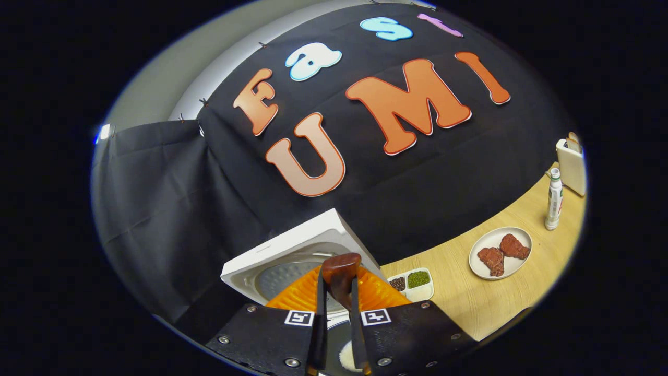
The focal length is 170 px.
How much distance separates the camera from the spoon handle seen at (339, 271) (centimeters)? Close to 10.8 centimeters.
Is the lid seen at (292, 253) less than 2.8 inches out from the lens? no
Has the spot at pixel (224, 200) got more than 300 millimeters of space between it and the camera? yes
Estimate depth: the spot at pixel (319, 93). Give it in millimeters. The camera is 504 millimeters from the spot at pixel (319, 93).
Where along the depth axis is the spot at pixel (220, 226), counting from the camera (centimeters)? Somewhere near 76.7 centimeters.
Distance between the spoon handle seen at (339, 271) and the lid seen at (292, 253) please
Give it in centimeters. Around 8.5 centimeters, point to point.
